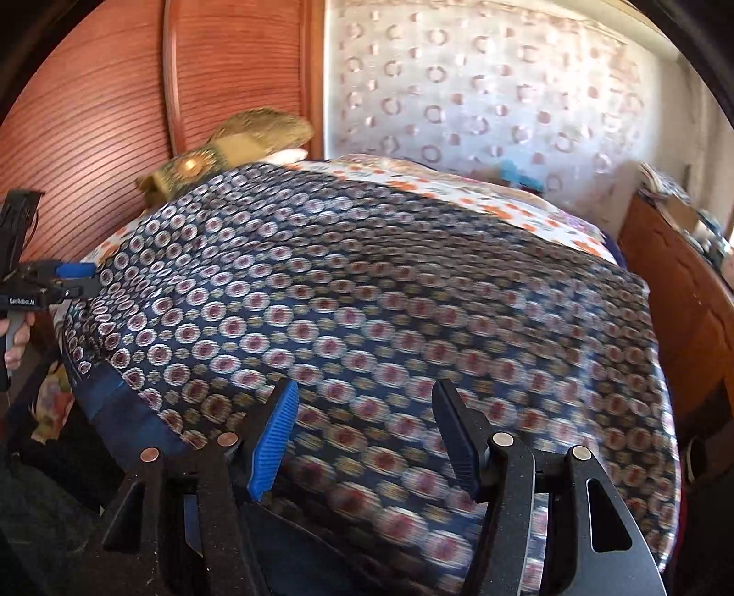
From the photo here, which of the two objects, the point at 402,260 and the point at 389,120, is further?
the point at 389,120

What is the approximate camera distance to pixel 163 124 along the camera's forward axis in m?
0.558

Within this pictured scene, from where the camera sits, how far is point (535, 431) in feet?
0.408

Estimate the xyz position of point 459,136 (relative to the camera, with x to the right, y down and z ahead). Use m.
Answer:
(0.674, -1.255, 1.651)

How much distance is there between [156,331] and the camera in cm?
16.7

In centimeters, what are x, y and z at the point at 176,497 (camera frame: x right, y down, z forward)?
(-5.3, 5.1, 5.5)

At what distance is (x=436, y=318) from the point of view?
18.6 cm

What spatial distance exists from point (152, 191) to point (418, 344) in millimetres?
449

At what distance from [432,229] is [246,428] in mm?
254

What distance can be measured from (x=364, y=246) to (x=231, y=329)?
0.135m

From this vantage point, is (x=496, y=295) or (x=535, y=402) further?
(x=496, y=295)

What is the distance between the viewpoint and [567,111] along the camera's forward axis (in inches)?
44.77

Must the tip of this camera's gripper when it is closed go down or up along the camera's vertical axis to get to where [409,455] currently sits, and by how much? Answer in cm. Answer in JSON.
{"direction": "down", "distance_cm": 2.9}

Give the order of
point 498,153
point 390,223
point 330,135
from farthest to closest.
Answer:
point 330,135, point 498,153, point 390,223

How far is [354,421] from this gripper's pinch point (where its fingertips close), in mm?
18

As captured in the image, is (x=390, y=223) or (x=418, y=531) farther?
(x=390, y=223)

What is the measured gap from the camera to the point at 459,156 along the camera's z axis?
175.0 cm

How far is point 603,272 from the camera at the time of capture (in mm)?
220

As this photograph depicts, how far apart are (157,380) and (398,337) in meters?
0.156

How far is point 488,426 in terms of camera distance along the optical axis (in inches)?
3.17

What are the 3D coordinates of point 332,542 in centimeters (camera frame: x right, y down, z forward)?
(-1.3, 9.3, 8.9)

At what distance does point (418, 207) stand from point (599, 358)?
244mm

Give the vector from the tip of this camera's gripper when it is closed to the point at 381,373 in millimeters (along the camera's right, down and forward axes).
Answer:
(9, -3, 28)

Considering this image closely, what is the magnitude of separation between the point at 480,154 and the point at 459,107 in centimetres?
37.2

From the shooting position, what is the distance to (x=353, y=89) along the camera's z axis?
1.706 m

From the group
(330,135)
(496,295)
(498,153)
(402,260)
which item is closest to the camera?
(496,295)

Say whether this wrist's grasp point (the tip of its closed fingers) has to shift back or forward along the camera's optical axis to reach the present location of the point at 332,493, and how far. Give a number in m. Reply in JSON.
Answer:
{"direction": "back", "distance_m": 0.024}
